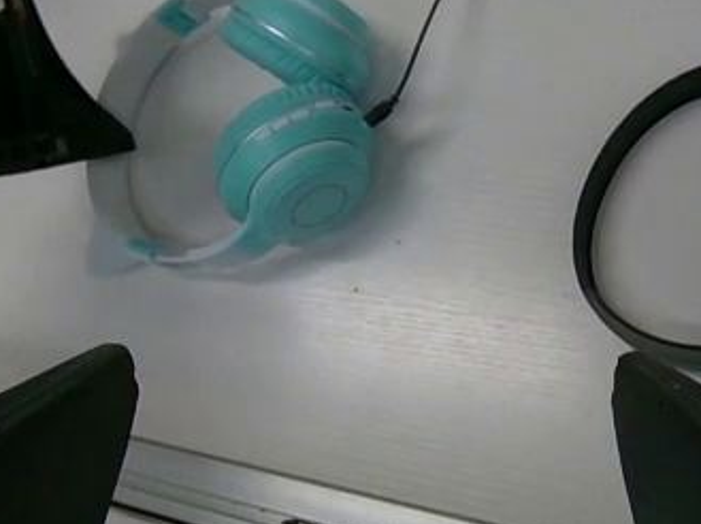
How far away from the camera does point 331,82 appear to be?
0.44m

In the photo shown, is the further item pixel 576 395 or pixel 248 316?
pixel 248 316

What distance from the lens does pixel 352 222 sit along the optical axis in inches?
18.81

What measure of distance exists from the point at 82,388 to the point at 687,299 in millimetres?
330

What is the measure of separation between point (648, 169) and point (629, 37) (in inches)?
2.97

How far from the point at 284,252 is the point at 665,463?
386mm

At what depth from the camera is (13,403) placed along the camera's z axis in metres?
0.11

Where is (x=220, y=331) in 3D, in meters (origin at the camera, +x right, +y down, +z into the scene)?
(-0.076, 0.041, 0.499)

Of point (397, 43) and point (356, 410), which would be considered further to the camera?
point (397, 43)

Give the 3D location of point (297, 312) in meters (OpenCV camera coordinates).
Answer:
(-0.030, 0.028, 0.480)

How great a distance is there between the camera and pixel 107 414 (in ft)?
0.46

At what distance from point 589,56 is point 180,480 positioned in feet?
1.08

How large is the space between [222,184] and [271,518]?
18.3 centimetres

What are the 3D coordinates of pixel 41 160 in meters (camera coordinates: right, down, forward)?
(-0.171, -0.056, 0.475)

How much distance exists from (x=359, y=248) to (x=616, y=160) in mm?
149

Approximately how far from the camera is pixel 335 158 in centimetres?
42.5

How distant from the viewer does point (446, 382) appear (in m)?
0.43

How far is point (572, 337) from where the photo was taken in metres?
0.41

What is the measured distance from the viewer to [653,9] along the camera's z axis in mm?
430

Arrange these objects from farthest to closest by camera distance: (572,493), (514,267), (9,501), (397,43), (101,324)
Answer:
1. (101,324)
2. (397,43)
3. (514,267)
4. (572,493)
5. (9,501)

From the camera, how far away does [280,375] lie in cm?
47.6

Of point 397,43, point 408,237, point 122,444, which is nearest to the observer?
point 122,444

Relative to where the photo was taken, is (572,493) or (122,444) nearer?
(122,444)
